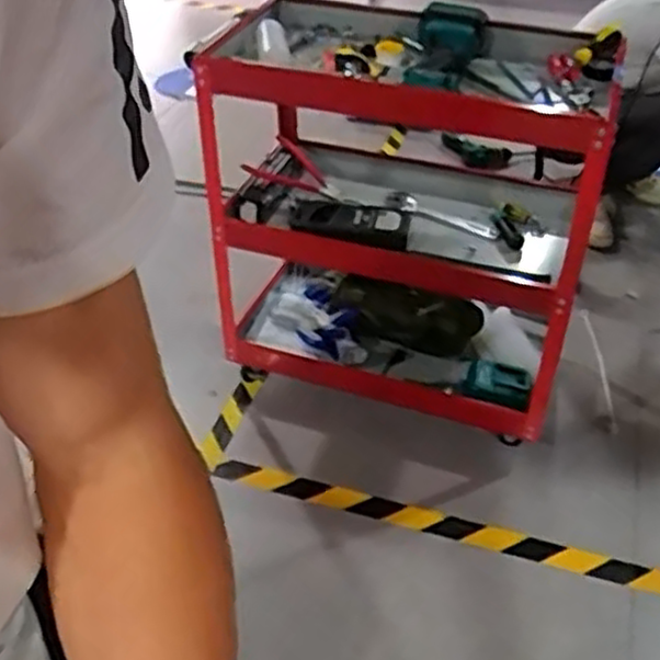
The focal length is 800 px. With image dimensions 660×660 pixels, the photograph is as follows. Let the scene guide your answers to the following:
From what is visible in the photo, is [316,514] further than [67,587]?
Yes

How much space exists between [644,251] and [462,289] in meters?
0.891

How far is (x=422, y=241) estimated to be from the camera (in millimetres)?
1473

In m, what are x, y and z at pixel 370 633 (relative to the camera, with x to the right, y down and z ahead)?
(0.064, 0.473, 1.278)

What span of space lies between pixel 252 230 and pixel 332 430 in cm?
41.5

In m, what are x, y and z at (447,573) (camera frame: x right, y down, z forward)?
(0.198, 0.405, 1.348)

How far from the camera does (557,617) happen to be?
4.116ft

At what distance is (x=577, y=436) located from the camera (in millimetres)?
1602

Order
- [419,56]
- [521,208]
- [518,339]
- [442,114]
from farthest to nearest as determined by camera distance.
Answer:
[518,339], [521,208], [419,56], [442,114]

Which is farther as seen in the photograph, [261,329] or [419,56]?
[261,329]

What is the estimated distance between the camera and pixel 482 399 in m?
1.486

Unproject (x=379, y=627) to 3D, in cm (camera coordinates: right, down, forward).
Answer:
(8.0, 46.7, 128.4)

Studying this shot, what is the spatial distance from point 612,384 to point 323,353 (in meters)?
0.609

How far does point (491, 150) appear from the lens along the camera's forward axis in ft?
7.759

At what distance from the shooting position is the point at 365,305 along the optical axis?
168.0 cm

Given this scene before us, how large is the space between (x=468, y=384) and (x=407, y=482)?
220 millimetres

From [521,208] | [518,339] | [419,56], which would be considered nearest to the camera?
[419,56]

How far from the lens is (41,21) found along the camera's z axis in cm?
19.7

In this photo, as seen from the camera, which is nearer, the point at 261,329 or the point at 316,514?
the point at 316,514

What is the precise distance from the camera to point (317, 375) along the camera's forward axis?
161.5cm

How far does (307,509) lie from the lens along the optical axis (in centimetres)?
145.4

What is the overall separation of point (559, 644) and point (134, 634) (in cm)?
105.5

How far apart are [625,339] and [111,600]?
1.644 meters
